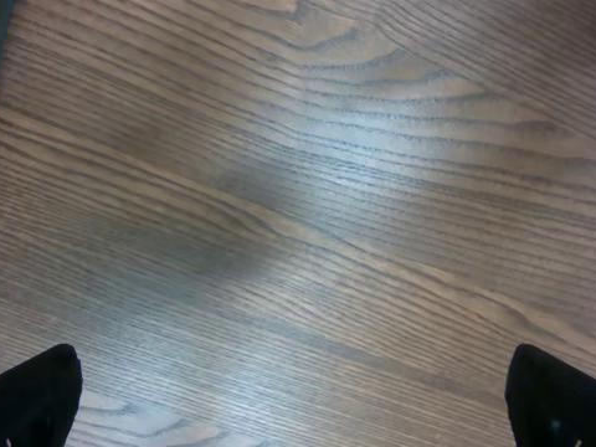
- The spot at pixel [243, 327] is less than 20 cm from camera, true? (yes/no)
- No
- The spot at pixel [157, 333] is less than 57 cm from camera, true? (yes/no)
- Yes
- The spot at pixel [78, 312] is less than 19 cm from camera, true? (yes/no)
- No
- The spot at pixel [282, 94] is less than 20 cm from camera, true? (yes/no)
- No
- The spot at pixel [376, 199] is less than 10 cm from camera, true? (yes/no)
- No
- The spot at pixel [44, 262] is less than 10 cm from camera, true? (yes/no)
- No
